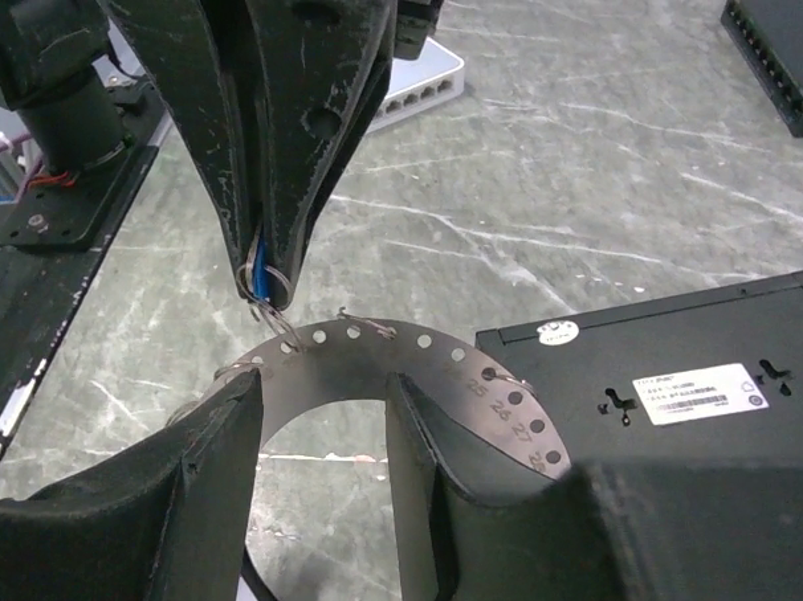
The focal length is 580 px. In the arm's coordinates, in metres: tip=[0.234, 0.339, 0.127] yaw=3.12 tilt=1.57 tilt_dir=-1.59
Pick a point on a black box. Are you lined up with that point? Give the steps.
Black box: pixel (775, 324)
Going straight down, the gripper lands at: (370, 542)
Gap right in the picture ≈ 0.181 m
Gap up in the picture ≈ 0.075 m
Picture right, in the arm's axes = (cos(yaw), sin(yaw)) = (cos(3.12), sin(3.12)) = (-1.000, 0.022)
Picture up, in the arm's axes = (-sin(yaw), cos(yaw)) = (-0.022, -1.000)
Move = gap right × picture right + gap up × picture up = 0.181 × (-1.000, 0.022) + 0.075 × (-0.022, -1.000) = (-0.183, -0.071) m
Goal = tip + move = (0.234, 0.339) + (-0.183, -0.071) = (0.051, 0.268) m
Length of the move = √((-0.183)² + (-0.071)²) = 0.196 m
Lined up (within 0.02 m)? 0.196 ≥ 0.02, so no
